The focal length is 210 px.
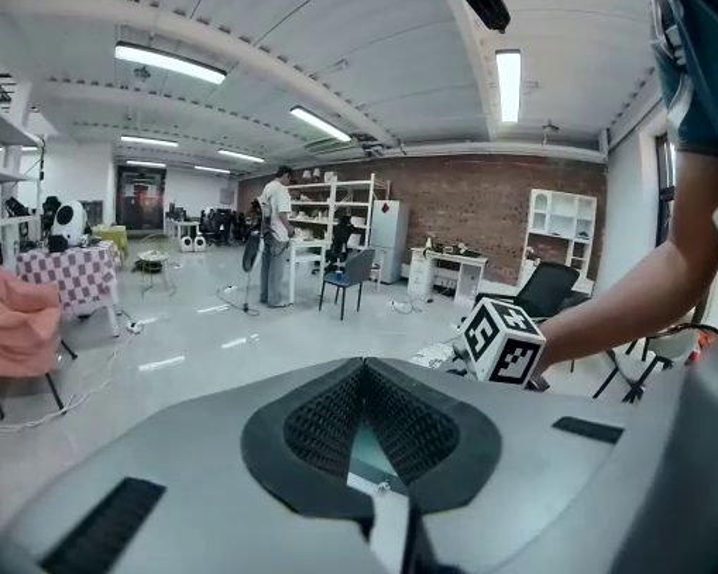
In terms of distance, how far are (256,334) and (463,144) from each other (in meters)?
7.479

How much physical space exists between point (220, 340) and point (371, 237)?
5.659m

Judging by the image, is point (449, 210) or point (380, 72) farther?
point (449, 210)

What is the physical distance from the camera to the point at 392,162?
23.784ft

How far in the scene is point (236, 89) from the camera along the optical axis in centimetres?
381.0

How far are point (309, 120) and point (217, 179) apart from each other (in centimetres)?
894.4

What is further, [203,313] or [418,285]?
[418,285]

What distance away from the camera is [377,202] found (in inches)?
271.73

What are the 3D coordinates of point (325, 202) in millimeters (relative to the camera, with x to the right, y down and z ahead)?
(-1449, -3533, 8398)

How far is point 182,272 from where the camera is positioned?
5575 mm

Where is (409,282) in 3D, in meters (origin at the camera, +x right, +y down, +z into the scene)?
(1.695, -0.123, 6.989)

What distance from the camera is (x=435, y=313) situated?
5.255 metres

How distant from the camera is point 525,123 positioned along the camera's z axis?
3917 mm

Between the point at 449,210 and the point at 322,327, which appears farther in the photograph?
the point at 449,210

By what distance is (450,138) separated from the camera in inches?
235.90

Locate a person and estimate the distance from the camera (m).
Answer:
[277, 236], 3.951 m

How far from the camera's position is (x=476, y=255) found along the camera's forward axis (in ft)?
19.849

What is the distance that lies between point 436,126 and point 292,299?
263.43 inches
